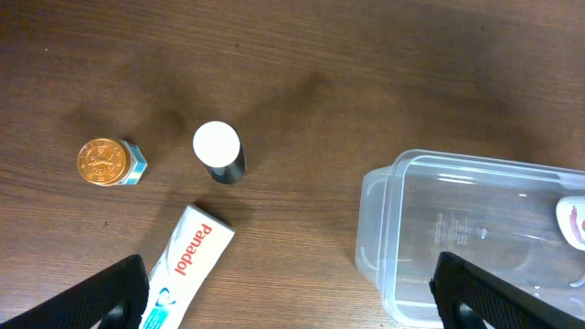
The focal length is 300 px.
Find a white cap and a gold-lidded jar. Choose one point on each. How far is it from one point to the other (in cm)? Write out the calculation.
White cap: pixel (218, 151), depth ≈ 19.7 cm
Gold-lidded jar: pixel (108, 162), depth ≈ 24.2 cm
Difference in the image plane ≈ 10.2 cm
Depth difference = 24.2 - 19.7 = 4.5 cm
Straight-line distance = √(difference in the image plane² + depth difference²) = √(10.2² + 4.5²) = 11.1 cm
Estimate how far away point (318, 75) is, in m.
0.326
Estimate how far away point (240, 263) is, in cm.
29.9
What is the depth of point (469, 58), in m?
0.353
